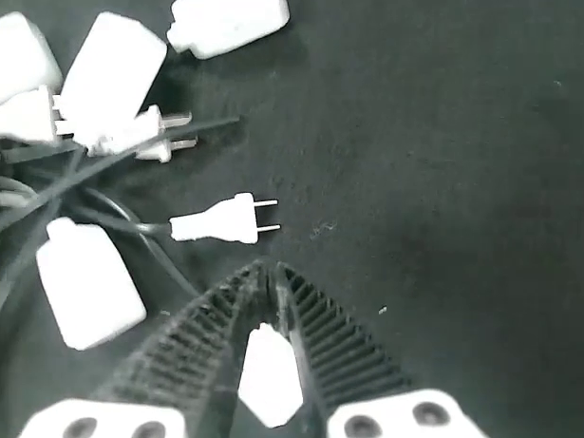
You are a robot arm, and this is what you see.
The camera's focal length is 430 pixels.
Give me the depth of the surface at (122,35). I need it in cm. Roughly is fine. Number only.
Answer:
20
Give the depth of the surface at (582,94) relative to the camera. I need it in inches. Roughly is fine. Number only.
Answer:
9
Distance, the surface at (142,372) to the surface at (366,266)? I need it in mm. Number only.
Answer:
143
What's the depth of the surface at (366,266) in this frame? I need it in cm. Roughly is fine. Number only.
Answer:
21
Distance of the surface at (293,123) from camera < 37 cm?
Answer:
yes
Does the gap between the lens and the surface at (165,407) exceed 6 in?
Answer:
no
